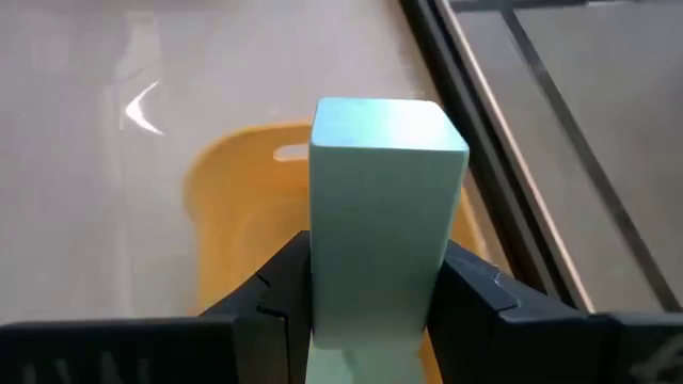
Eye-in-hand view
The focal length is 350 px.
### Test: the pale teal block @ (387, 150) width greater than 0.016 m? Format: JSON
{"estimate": true}

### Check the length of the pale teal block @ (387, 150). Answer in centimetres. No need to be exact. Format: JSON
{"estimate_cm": 6}

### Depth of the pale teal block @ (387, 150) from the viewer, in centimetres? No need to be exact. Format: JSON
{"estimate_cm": 6}

